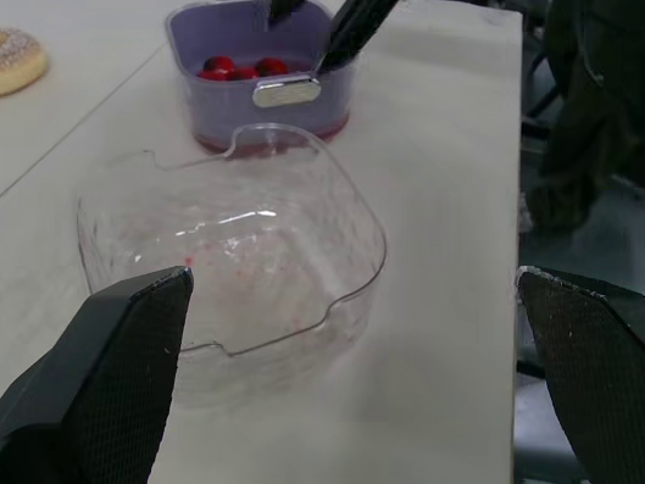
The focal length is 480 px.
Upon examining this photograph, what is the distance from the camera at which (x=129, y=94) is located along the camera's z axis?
46.3 cm

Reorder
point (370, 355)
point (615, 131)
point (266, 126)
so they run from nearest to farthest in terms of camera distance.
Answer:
point (370, 355) < point (266, 126) < point (615, 131)

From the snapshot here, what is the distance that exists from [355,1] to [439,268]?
18.5cm

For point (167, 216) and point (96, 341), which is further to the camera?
point (167, 216)

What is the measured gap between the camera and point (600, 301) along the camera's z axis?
7.6 centimetres

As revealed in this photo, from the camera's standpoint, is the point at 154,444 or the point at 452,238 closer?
the point at 154,444

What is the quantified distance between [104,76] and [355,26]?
29.4 cm

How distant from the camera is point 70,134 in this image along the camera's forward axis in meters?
0.419

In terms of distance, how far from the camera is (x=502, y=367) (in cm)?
29.0

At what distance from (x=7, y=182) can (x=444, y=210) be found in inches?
13.69

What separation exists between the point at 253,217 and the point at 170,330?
27.6 cm

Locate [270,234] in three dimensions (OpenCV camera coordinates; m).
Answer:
(-0.038, -0.005, 0.348)

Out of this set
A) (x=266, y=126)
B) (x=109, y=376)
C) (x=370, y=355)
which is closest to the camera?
(x=109, y=376)

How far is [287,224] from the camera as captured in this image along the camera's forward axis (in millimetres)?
356

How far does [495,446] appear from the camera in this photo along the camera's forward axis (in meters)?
0.258

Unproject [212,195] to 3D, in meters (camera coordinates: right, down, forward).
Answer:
(-0.085, -0.036, 0.372)

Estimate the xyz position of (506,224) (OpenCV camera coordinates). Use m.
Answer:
(0.142, -0.013, 0.373)

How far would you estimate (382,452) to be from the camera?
0.823 feet

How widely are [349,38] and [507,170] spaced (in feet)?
0.609

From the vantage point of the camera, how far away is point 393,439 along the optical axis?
0.839 ft

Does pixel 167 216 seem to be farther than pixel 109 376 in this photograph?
Yes

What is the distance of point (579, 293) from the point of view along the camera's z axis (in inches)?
3.18
